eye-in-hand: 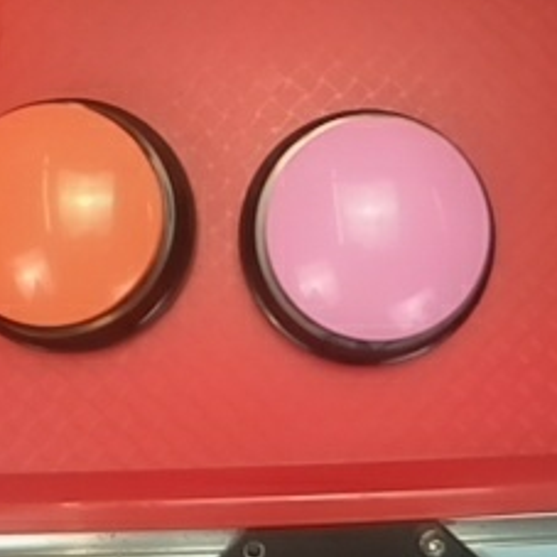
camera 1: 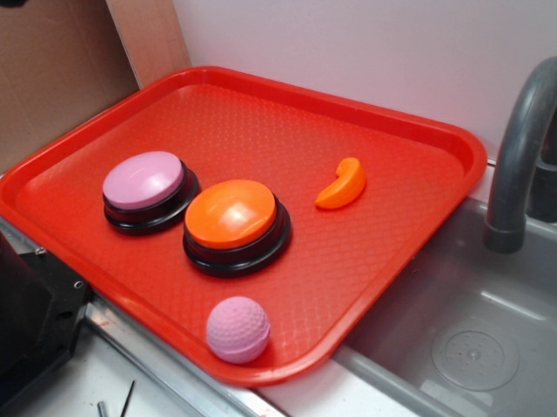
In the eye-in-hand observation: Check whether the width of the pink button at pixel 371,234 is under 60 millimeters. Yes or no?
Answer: no
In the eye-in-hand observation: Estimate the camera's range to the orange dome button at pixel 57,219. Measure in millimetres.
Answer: 250 millimeters from the camera.
